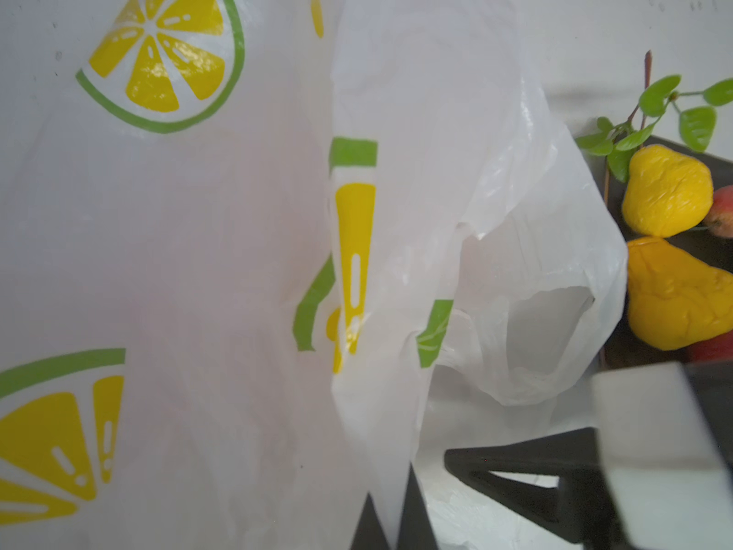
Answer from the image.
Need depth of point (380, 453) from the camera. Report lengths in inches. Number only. 3.2
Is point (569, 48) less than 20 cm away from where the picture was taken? No.
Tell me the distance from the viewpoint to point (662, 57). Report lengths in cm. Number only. 31.3
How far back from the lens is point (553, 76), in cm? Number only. 29.4
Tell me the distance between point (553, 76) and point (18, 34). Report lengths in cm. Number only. 42.1
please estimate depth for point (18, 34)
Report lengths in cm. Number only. 24.2
